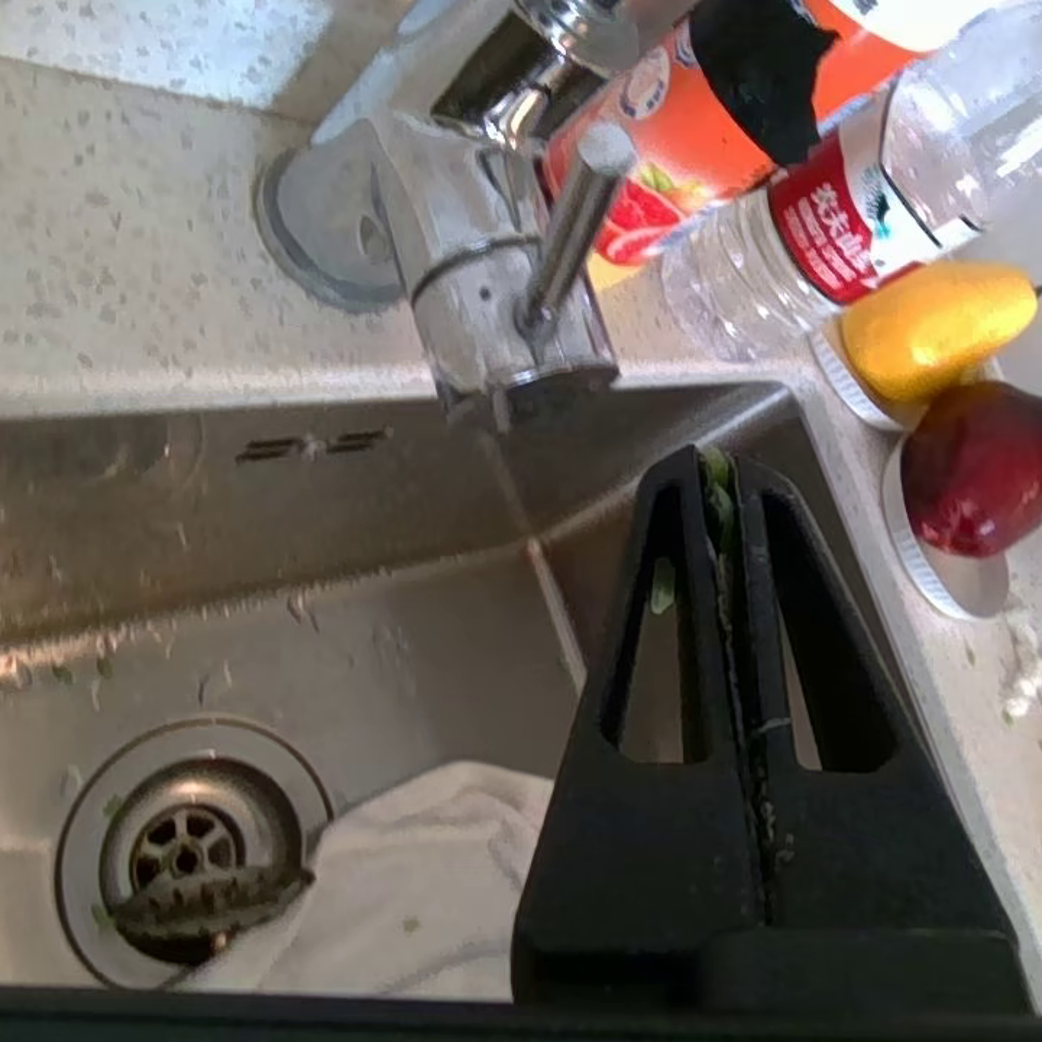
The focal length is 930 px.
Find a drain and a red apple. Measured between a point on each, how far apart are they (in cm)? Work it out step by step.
Drain: pixel (197, 819), depth ≈ 43.7 cm
Red apple: pixel (989, 443), depth ≈ 45.2 cm
Gap in the image plane ≈ 41.9 cm
Depth gap = 45.2 − 43.7 = 1.5 cm
Total distance = √(gap in the image plane² + depth gap²) = √(41.9² + 1.5²) = 41.9 cm
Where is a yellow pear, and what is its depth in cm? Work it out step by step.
Position in the image: (950, 313)
Edges: (858, 374), (1013, 268)
Size in pixels = √((1013 − 858)² + (374 − 268)²) = 188 px
Physical size ≈ 9.2 cm
Depth = focal length × physical size ÷ size in pixels = 930 × 9.2 ÷ 188 = 45.5 cm
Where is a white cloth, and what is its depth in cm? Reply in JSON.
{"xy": [397, 924], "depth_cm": 45.9}
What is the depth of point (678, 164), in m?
0.306
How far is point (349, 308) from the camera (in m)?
0.298
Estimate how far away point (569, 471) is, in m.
0.487
